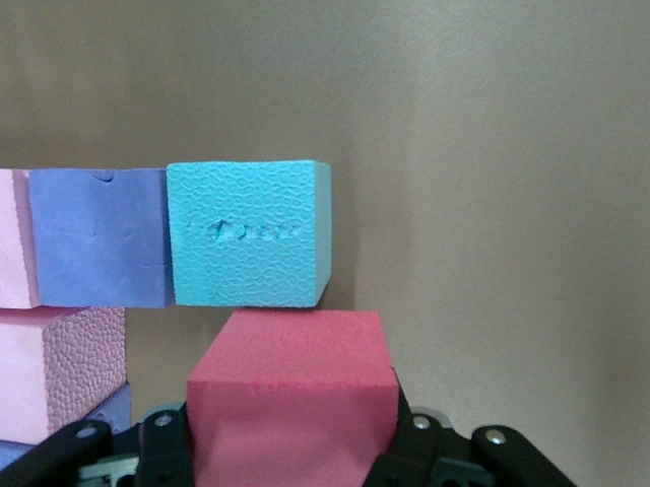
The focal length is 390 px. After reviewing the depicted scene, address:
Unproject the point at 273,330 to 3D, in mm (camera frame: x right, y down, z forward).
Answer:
(-20, 30, 141)

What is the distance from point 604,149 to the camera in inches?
7.54

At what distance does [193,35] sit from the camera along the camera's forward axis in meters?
0.20

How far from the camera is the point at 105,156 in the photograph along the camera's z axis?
21.7 cm

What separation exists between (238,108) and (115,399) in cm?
17.9

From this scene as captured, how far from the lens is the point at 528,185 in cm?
19.8

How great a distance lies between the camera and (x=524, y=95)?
191 millimetres

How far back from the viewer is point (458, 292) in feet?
0.69

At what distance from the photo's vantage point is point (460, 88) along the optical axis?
19.4 centimetres

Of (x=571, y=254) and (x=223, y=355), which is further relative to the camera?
(x=571, y=254)

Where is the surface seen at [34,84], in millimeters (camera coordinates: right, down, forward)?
(-161, -90, 214)

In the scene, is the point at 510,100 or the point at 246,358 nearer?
the point at 246,358

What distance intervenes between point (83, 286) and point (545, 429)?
24.5 centimetres

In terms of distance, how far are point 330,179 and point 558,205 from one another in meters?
0.12

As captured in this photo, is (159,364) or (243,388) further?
(159,364)

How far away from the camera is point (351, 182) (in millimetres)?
206

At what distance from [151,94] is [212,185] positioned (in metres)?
0.09

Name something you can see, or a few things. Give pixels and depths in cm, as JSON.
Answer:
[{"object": "light blue block", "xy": [250, 232], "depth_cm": 15.4}, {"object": "red block", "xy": [291, 396], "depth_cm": 10.7}, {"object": "purple block", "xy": [99, 237], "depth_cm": 16.3}]
